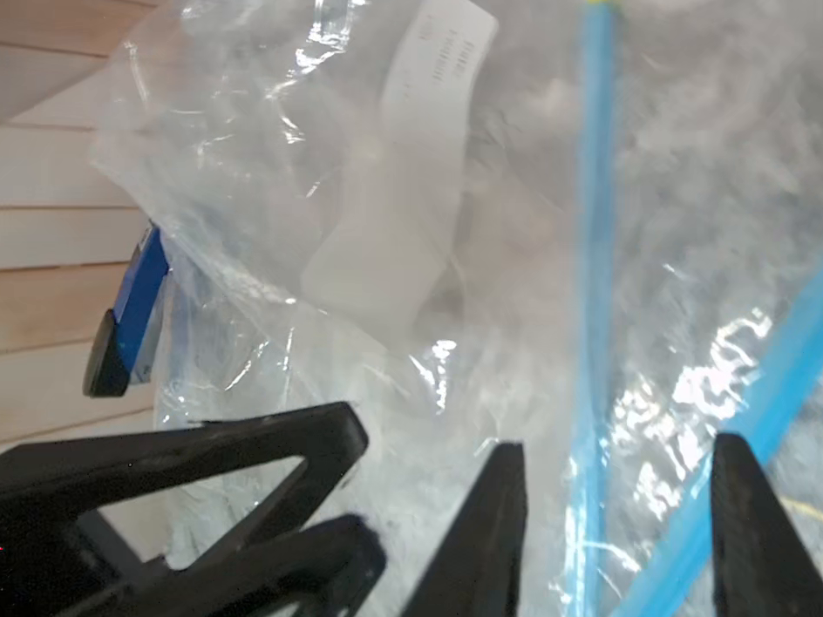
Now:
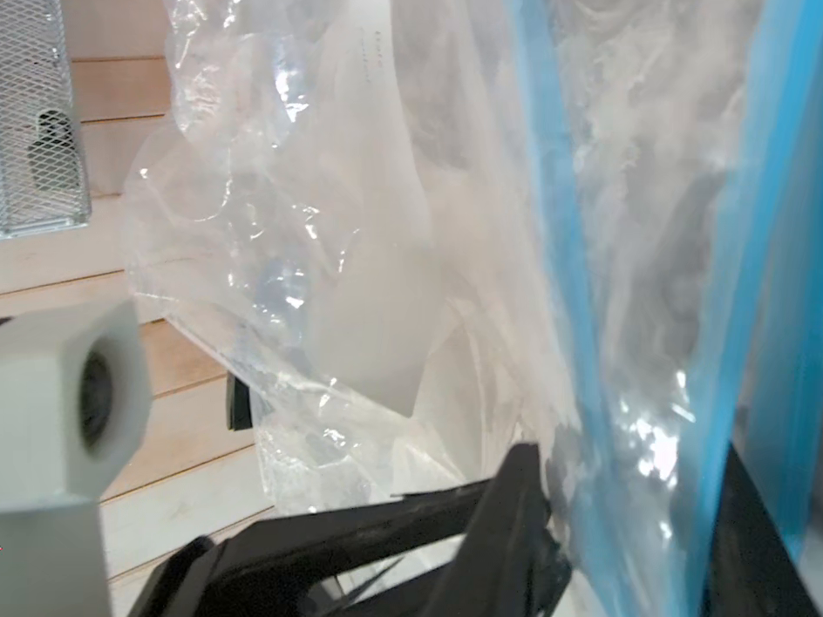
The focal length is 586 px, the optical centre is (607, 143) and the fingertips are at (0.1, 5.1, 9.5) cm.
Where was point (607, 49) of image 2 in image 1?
[662, 89]
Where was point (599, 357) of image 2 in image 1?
[611, 308]
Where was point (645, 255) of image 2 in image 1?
[672, 232]
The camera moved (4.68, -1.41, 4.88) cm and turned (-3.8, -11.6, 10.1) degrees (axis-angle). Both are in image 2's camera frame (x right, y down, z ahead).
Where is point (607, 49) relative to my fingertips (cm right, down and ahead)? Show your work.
In image 1: (662, 89)
Lens distortion: small
With the camera's turn undone = (662, 89) rotated by (3.8, 11.6, -10.1) degrees = (772, 27)
Parallax in x = 772 - 607 = 165 px
Pixels from centre = 772 - 607 = 165 px
Depth = (focal length · move right - pixels from centre · move ahead) / parallax = (586 · 4.68 - 165 · 4.88) / 165 = (2742.48 - 805.2) / 165 = 1937.28 / 165 = 11.7 cm
Right of the camera = (x - centre x) · depth / focal length = (607 - 607) · 11.7 / 586 = 0.0 cm
Down from the camera = (y - centre y) · depth / focal length = (49 - 143) · 11.7 / 586 = -1.9 cm
From the fingertips = (right, down, depth) - fingertips = (0.0, -1.9, 11.7) - (0.1, 5.1, 9.5) = (-0.1, -7.0, 2.2) cm
Between the fingers? no
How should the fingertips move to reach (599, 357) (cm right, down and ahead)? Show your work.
In image 1: (611, 308)
Lens distortion: small
With the camera's turn undone = (611, 308) rotated by (3.8, 11.6, -10.1) degrees = (756, 257)
Parallax in x = 756 - 599 = 157 px
Pixels from centre = 756 - 607 = 149 px
Depth = (focal length · move right - pixels from centre · move ahead) / parallax = (586 · 4.68 - 149 · 4.88) / 157 = (2742.48 - 727.12) / 157 = 2015.36 / 157 = 12.8 cm
Right of the camera ≈ -0.2 cm
Down from the camera ≈ 4.4 cm
From the fingertips = (right, down, depth) - fingertips = (-0.2, 4.4, 12.8) - (0.1, 5.1, 9.5) = (-0.3, -0.7, 3.3) cm
Between the fingers? no
